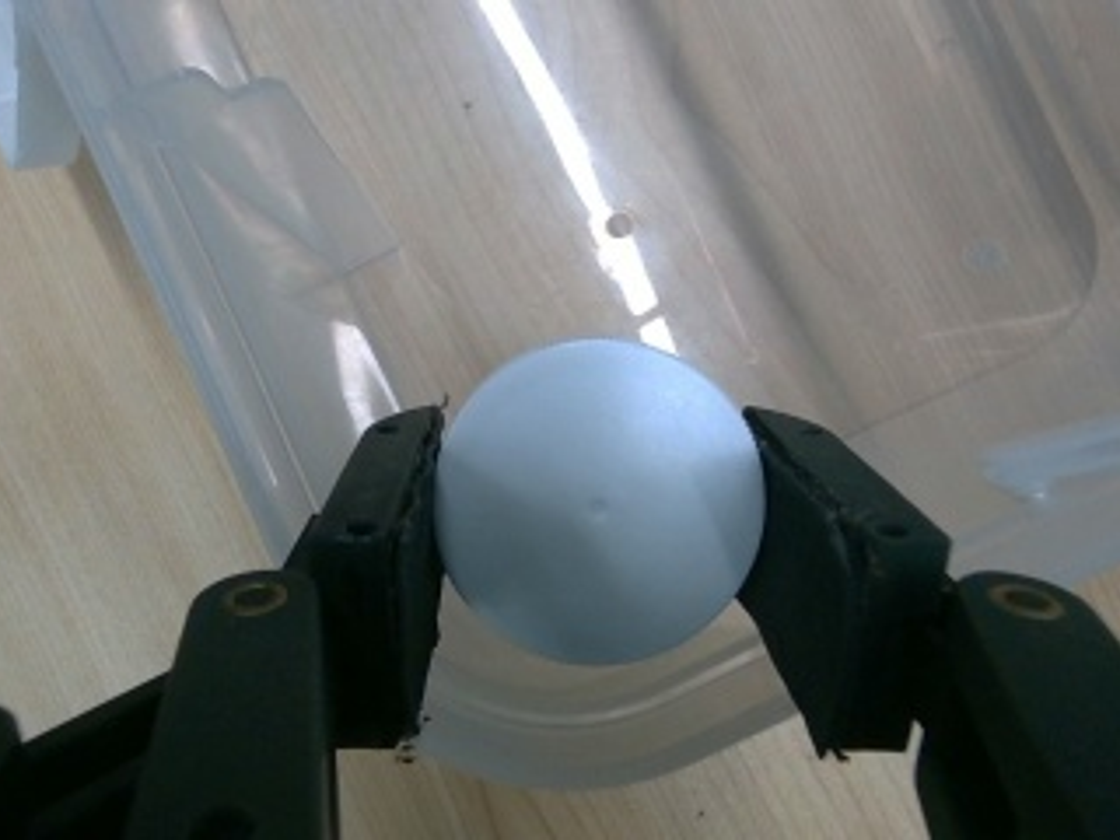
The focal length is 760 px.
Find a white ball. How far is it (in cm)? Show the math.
Position in the image: (600, 467)
Opposite edges: (439, 502), (764, 502)
Apparent size = 764 - 439 = 325 px
Physical size ≈ 3.8 cm
Distance from the camera = focal length · physical size / apparent size = 760 · 3.8 / 325 = 8.9 cm
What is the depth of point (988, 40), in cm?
19.1
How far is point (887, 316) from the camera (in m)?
0.191
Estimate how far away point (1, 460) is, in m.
0.193
